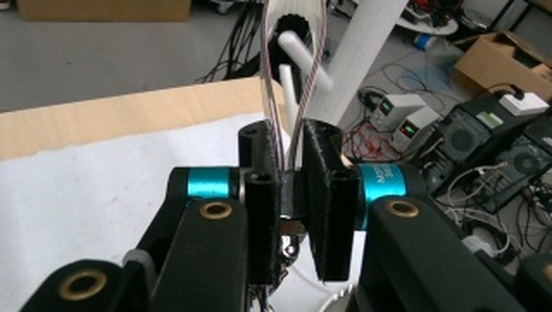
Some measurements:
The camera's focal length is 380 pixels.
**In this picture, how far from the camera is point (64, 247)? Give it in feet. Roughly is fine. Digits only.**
1

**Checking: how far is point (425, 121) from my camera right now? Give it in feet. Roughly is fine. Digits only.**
5

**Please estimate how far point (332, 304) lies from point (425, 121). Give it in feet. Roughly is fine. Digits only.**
5

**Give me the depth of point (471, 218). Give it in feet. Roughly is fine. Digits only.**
5

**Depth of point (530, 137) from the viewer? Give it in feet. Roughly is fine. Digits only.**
5

